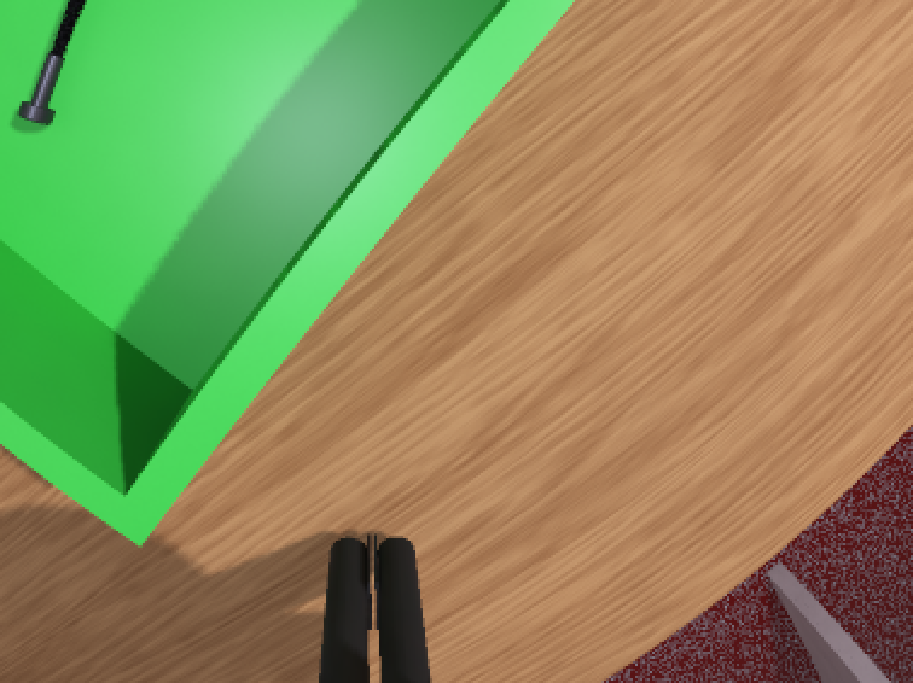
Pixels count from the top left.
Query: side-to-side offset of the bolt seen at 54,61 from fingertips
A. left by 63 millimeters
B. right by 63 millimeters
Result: A
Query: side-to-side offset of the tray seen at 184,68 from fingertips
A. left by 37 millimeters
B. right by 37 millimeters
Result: A
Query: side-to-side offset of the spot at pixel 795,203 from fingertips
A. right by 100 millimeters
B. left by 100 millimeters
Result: A
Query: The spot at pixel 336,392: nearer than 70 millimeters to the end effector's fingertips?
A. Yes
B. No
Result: A
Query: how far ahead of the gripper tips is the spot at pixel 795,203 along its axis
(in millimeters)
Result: 6 millimeters
